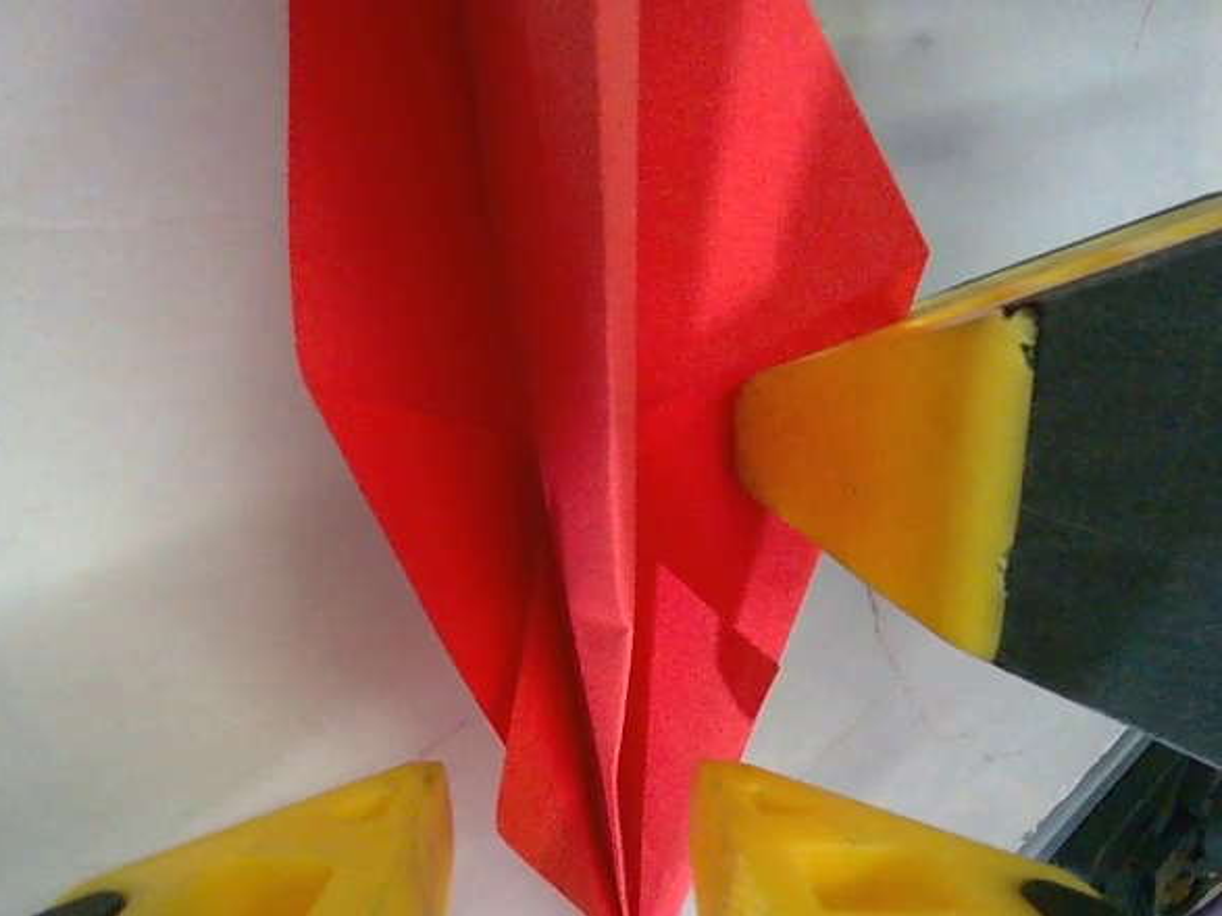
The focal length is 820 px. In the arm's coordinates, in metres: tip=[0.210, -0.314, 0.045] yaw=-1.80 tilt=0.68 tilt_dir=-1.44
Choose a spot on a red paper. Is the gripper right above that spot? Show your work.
Red paper: pixel (475, 157)
Where the gripper would land: (479, 735)
Error right in the image ≈ -0.001 m
Error up in the image ≈ 0.072 m
Image right, in the arm's axes = (cos(yaw), sin(yaw)) = (cos(-1.80), sin(-1.80)) = (-0.227, -0.974)
Image up, in the arm's axes = (-sin(yaw), cos(yaw)) = (0.974, -0.227)
Move = error right × image right + error up × image up = -0.001 × (-0.227, -0.974) + 0.072 × (0.974, -0.227) = (0.070, -0.015) m
New position = tip + move = (0.210, -0.314) + (0.070, -0.015) = (0.280, -0.329) m
Distance to move = √(0.070² + (-0.015)²) = 0.072 m
Lined up (within 0.02 m)? 0.072 ≥ 0.02, so no
